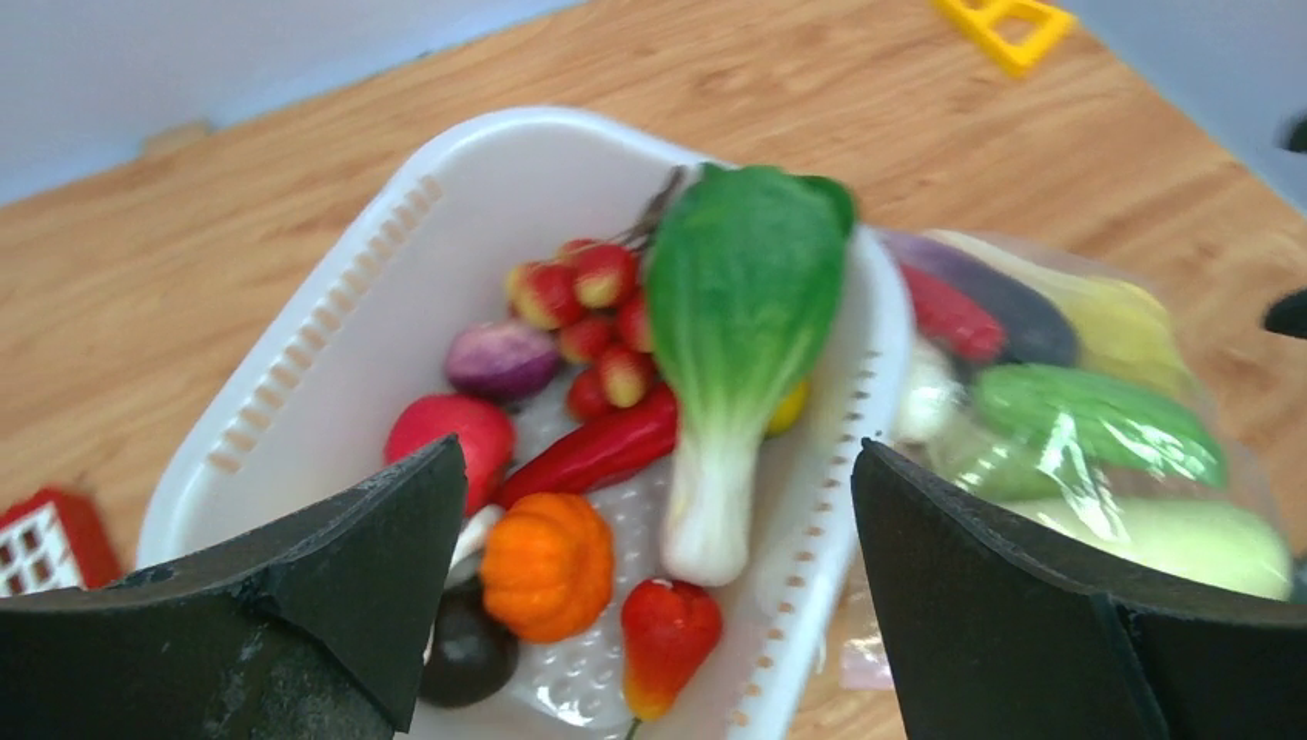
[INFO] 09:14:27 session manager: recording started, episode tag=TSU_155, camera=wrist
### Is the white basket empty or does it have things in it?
It has things in it

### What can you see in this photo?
A white basket of toy fruit and vegetables, a clear plastic bag with more of them, a yellow object, a red and white object, and dark gripper jaws on a wood-look surface.

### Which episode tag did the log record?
The log recorded the episode tag TSU_155.

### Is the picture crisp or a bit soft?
A bit soft and blurry

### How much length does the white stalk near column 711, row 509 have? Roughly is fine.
9 cm

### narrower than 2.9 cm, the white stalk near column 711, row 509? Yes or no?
No

